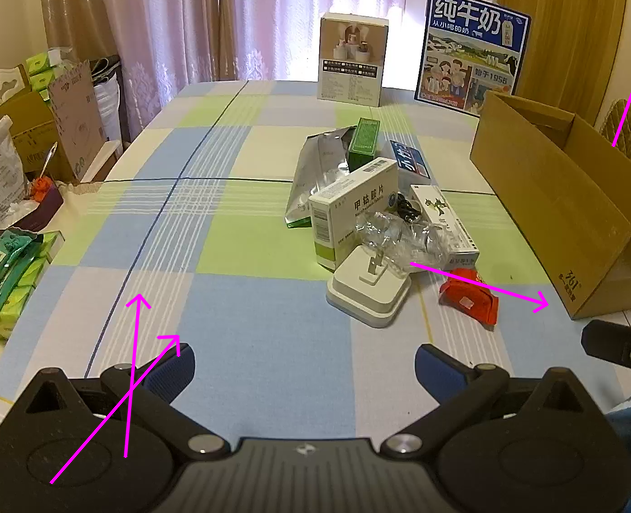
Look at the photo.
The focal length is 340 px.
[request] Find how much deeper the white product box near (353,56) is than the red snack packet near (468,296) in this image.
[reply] approximately 295 mm
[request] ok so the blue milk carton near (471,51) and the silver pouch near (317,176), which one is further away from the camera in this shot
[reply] the blue milk carton
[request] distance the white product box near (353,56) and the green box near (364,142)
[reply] approximately 301 mm
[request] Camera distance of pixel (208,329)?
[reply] approximately 274 mm
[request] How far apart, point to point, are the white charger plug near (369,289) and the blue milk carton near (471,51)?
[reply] approximately 634 mm
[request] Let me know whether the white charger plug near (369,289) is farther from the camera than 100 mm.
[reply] yes
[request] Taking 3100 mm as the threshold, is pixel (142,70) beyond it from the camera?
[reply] no
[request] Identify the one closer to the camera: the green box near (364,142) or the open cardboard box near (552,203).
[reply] the open cardboard box
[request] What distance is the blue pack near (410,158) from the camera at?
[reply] approximately 430 mm
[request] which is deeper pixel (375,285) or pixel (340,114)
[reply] pixel (340,114)
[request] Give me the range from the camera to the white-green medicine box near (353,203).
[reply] approximately 311 mm
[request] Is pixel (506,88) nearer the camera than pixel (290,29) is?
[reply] yes
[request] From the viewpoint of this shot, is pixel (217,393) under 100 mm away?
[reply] no
